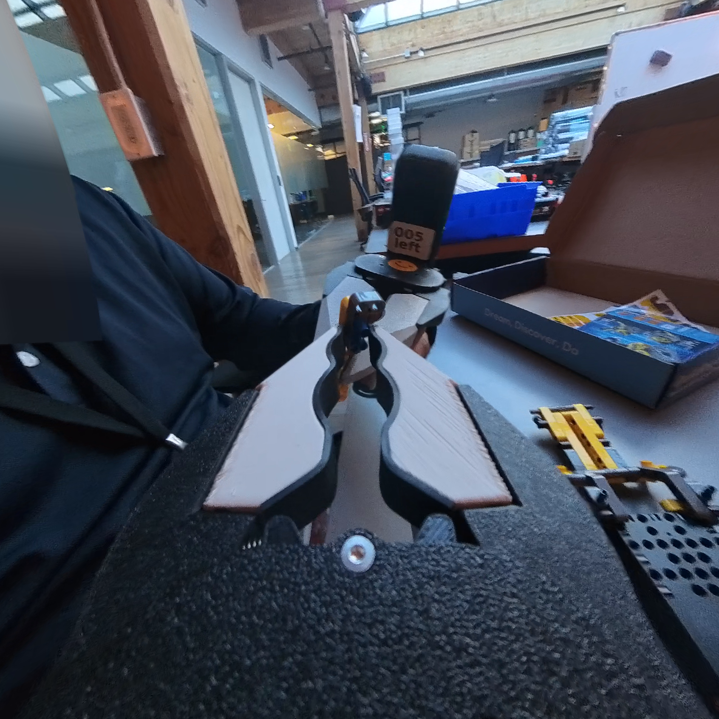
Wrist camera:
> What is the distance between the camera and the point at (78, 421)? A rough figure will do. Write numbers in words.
twenty centimetres
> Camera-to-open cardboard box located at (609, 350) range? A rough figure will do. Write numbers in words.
thirty-two centimetres
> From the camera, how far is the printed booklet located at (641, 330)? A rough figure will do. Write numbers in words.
forty centimetres
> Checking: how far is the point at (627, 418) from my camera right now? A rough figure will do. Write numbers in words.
thirty centimetres
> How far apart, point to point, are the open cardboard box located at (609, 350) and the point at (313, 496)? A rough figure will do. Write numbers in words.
thirty-seven centimetres
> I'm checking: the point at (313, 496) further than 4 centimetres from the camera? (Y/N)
Y
